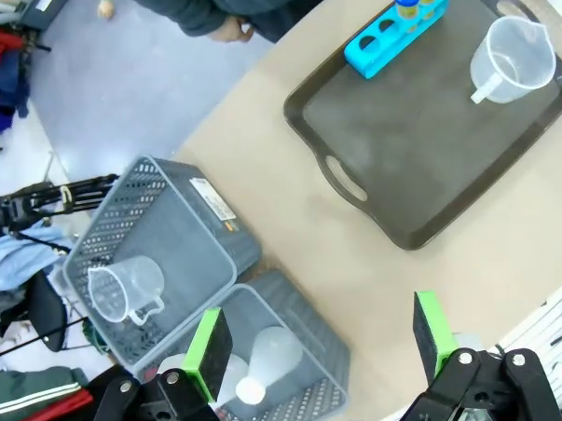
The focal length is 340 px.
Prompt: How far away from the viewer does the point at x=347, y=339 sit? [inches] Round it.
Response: 20 in

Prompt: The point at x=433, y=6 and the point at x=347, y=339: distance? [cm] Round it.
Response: 52 cm

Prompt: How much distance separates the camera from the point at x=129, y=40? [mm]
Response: 1656 mm

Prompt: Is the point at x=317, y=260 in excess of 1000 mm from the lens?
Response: no

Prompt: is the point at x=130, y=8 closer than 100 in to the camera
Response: yes

